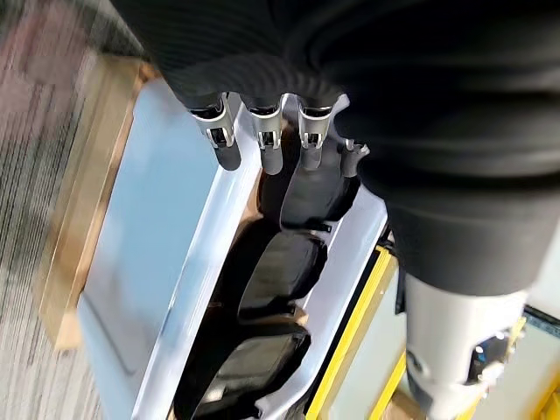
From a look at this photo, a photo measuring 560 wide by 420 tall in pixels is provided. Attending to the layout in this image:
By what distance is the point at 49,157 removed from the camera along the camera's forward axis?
535mm

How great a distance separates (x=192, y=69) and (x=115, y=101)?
46.7 cm

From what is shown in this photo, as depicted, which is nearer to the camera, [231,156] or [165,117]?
[231,156]

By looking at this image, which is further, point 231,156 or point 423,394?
point 231,156

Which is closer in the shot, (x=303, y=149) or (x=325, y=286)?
(x=303, y=149)

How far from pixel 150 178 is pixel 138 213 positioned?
0.157ft

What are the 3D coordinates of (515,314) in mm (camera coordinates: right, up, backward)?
(54, -21, -64)

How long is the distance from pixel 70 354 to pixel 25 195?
43.5 centimetres

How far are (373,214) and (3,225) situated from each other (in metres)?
0.725

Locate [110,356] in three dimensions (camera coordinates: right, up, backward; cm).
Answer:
(-21.0, -15.6, -32.9)

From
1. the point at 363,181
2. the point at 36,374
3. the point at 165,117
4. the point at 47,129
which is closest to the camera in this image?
the point at 363,181

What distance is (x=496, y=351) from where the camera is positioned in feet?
0.227

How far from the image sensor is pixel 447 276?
0.201ft

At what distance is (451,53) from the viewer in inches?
1.68

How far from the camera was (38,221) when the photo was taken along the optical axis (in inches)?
22.09

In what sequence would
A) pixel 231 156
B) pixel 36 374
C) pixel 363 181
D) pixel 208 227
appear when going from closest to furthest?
pixel 363 181 → pixel 231 156 → pixel 208 227 → pixel 36 374

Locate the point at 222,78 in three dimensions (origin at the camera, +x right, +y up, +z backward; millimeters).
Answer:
(-19, 43, -81)

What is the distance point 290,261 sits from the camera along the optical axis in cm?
47.2

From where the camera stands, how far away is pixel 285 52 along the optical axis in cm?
6.5

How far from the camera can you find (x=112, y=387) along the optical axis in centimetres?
31.0

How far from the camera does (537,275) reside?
0.059 m

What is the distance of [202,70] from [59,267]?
1.927 feet

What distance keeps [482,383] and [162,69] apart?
0.127 metres
